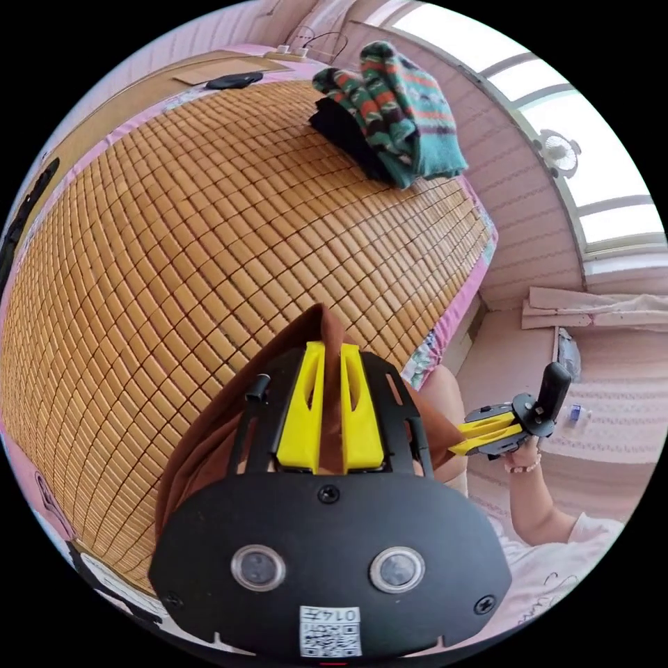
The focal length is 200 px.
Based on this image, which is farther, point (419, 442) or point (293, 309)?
point (293, 309)

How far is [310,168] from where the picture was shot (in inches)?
9.06

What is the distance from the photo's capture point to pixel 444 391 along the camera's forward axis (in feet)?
1.045

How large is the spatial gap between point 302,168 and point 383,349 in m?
0.298

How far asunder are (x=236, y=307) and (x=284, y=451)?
17.9cm

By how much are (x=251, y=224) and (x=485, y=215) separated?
0.685m

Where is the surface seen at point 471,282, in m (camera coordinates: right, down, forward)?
(0.306, -0.130, 0.369)

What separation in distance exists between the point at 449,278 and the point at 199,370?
16.89 inches

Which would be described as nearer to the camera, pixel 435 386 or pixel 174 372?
pixel 174 372

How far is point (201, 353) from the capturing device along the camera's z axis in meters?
0.182

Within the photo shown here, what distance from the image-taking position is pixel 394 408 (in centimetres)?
7.8

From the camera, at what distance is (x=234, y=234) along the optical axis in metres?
0.195

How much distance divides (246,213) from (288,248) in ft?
0.241

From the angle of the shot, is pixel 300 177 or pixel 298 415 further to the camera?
pixel 300 177

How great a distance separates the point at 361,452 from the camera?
62mm

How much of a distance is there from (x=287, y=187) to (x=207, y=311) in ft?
0.645

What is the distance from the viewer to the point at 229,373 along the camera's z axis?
194 millimetres

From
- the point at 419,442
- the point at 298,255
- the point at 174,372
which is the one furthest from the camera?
the point at 298,255

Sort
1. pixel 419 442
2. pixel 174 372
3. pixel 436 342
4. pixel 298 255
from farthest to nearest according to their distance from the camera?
1. pixel 436 342
2. pixel 298 255
3. pixel 174 372
4. pixel 419 442

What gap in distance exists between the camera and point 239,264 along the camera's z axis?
0.198 m

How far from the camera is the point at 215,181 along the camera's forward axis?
0.180 m

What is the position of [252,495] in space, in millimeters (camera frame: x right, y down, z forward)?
(-24, 45, 43)

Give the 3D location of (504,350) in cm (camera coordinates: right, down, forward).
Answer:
(96.7, 5.6, 87.5)
